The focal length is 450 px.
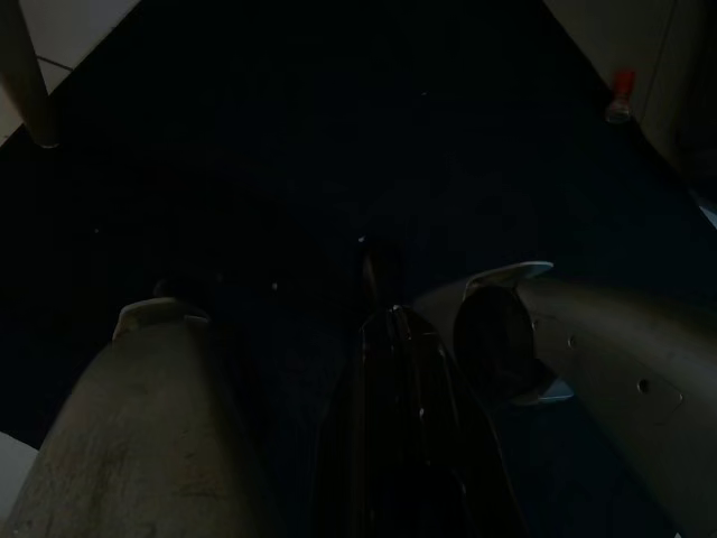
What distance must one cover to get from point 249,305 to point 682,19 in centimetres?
92.0

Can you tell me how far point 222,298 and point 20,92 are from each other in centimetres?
31.0

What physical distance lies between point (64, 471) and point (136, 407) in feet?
0.09

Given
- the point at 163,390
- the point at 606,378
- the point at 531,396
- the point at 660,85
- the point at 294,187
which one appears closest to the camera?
the point at 163,390

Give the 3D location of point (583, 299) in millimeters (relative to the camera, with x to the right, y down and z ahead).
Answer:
(130, 15, 258)

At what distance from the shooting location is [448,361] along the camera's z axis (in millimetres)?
83

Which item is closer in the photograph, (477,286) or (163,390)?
(163,390)

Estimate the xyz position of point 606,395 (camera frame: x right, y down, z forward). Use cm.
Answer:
(12.2, 6.0, 21.8)

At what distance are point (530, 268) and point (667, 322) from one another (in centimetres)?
14.3

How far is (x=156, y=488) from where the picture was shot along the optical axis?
0.11 meters

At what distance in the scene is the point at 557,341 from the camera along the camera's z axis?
26.2 cm

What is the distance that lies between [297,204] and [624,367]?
489 mm

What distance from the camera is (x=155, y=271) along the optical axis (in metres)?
0.58

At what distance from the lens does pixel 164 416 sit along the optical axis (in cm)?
13.5

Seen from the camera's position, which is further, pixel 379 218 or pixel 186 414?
pixel 379 218

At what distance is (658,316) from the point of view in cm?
20.4

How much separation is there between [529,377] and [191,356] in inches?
8.53

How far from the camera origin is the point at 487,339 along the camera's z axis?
314 millimetres

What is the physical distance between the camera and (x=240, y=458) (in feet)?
0.41

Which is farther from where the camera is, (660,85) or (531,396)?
(660,85)

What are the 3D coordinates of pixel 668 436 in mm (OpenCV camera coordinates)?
(127, 67, 181)

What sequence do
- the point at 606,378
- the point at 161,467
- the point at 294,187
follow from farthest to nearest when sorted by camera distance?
1. the point at 294,187
2. the point at 606,378
3. the point at 161,467

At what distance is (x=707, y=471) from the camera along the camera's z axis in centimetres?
16.4
